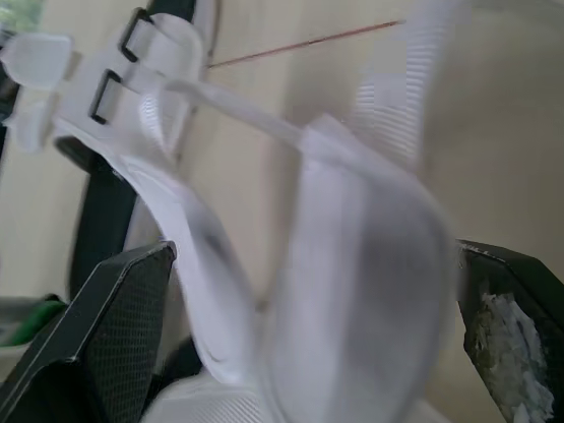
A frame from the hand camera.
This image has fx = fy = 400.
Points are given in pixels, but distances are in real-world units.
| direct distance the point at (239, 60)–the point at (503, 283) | 22cm |
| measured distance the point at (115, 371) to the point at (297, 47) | 19cm |
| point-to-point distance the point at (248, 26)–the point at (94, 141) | 12cm |
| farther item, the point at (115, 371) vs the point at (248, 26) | The point at (248, 26) |
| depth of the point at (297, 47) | 21cm |
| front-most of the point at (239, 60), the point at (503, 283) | The point at (503, 283) |
